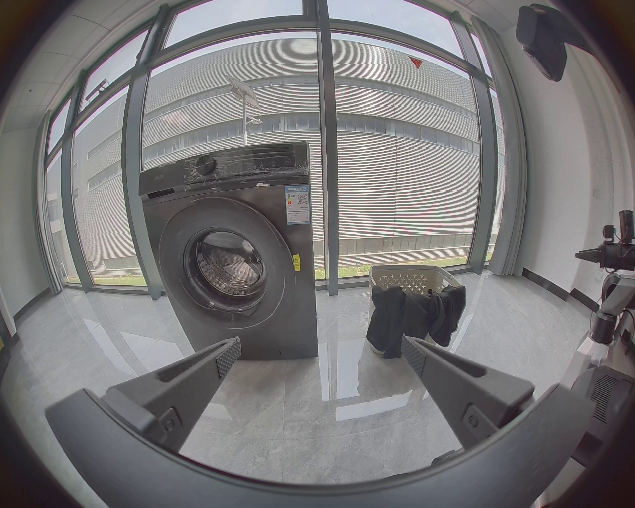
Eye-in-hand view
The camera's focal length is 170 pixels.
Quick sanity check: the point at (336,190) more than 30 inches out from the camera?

Yes.

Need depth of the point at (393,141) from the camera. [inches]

About 39.6 inches.

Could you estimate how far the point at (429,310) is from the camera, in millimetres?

About 529 millimetres.

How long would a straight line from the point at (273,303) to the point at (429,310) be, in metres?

About 0.555 metres.

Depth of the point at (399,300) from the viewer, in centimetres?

About 54.8 centimetres.

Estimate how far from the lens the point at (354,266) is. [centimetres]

About 130.6 centimetres.

